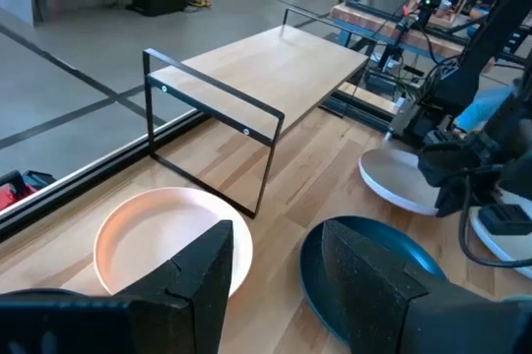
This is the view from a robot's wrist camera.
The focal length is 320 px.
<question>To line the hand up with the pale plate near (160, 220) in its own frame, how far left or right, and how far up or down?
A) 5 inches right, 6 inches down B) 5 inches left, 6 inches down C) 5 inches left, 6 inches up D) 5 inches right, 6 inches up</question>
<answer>B)</answer>
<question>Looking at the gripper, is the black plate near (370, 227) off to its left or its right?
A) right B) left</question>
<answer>A)</answer>
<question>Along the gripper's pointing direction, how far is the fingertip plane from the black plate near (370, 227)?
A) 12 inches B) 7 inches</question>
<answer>A)</answer>
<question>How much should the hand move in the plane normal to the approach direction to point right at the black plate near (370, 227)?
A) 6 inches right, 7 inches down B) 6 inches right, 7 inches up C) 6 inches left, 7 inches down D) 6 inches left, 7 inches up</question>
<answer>A)</answer>
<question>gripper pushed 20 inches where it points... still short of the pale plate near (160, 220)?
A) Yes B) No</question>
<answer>B)</answer>
